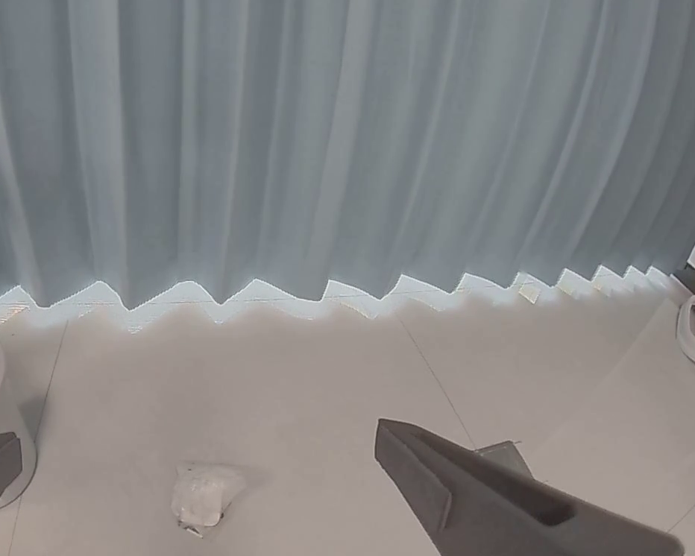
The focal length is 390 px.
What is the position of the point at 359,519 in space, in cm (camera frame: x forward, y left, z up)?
(56.6, -4.1, -36.8)

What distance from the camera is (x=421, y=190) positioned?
2.755 ft

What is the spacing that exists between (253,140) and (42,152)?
1.319ft

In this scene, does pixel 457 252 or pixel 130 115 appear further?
pixel 457 252

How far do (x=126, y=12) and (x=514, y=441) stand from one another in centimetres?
102.3

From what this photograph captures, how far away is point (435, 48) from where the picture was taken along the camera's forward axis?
67.2 cm

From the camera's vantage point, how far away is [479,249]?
1.026 m

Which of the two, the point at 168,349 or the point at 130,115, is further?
the point at 168,349

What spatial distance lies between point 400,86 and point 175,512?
2.640 ft

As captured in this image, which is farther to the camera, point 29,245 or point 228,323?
point 228,323

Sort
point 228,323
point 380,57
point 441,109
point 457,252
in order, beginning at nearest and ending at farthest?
point 380,57 → point 441,109 → point 228,323 → point 457,252

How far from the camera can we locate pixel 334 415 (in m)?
0.712

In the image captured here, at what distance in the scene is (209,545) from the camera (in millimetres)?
469

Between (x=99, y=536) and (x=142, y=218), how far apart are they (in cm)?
56.7

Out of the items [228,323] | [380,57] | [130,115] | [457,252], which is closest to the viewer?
[130,115]

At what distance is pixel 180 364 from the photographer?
70.9 cm

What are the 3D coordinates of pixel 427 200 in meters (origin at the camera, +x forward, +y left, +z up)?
(0.886, -0.183, 0.170)

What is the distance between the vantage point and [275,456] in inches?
24.20

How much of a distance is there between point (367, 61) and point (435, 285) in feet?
1.972

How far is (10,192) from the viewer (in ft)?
1.627

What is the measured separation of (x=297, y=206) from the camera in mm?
794

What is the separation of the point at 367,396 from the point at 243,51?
25.95 inches

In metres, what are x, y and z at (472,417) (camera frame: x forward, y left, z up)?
(0.781, -0.258, -0.272)
